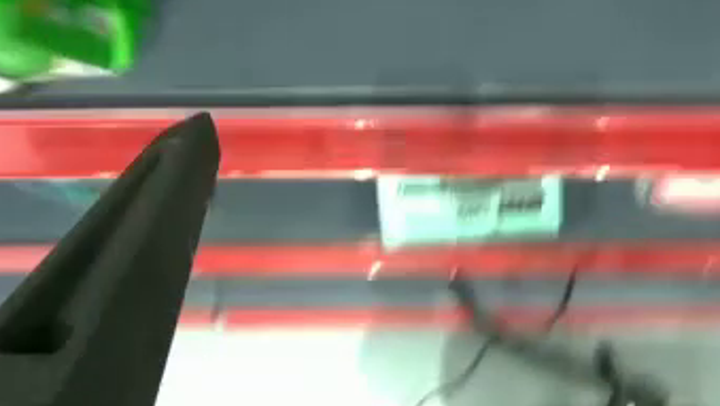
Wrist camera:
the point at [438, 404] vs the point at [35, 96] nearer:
the point at [35, 96]
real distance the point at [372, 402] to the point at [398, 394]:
43 millimetres
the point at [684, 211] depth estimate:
665 millimetres
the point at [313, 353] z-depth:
1155 millimetres
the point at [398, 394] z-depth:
1135 millimetres
